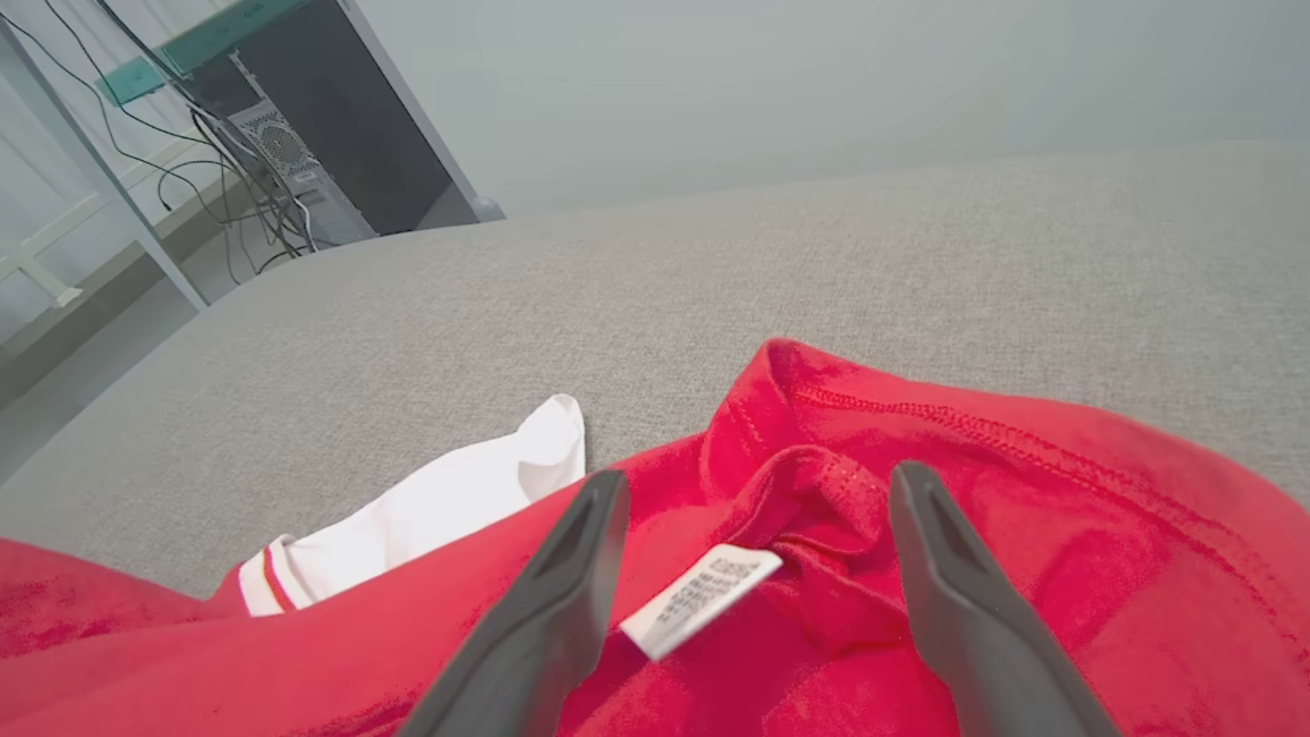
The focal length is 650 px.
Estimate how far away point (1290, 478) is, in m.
0.153
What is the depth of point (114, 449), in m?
0.362
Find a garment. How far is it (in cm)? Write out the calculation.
Pixel: (495, 476)
Endpoints: (244, 604), (584, 428)
Size in the image = sqrt((584 - 244)**2 + (604 - 428)**2) = 383 px
True size ~ 12.2 cm
Distance = focal length * true size / size in the image = 650 * 12.2 / 383 = 20.7 cm
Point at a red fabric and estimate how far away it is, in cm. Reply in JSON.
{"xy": [137, 716], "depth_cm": 14.2}
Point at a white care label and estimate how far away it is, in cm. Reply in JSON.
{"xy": [730, 568], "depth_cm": 13.4}
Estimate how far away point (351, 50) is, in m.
1.436
